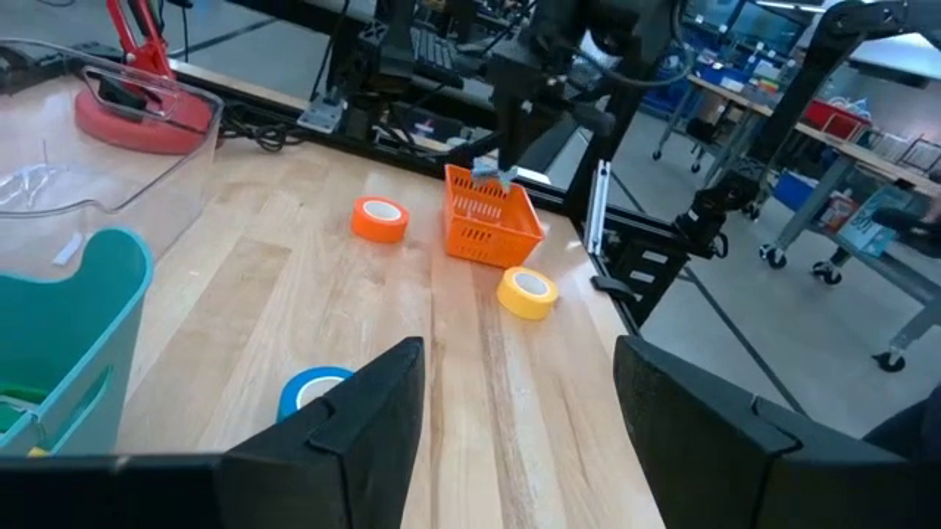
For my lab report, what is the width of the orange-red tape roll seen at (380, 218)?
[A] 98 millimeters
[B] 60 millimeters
B
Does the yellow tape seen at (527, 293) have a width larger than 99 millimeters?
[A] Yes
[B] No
B
